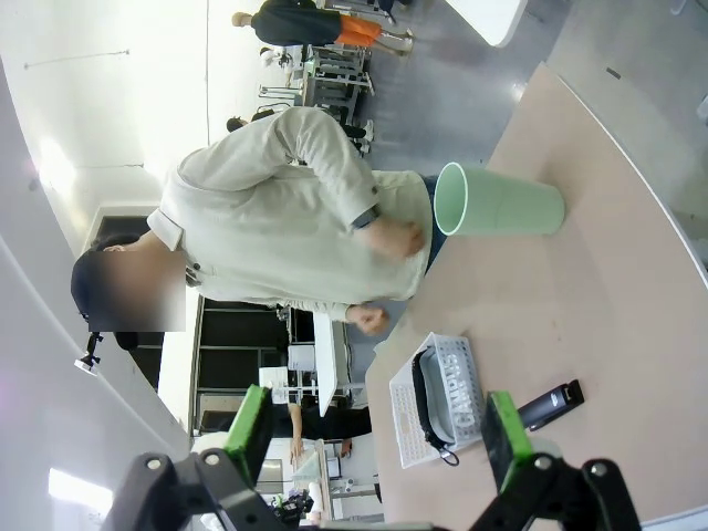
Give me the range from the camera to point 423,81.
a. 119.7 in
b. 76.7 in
a.
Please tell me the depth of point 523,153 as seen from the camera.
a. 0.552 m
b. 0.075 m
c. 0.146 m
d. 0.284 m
a.
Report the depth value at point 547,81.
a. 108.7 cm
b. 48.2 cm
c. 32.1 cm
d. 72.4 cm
b.
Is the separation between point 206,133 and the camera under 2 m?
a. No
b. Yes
a.
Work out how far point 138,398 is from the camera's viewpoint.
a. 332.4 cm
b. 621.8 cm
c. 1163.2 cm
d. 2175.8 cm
a.
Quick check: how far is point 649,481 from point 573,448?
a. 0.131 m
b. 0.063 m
a.
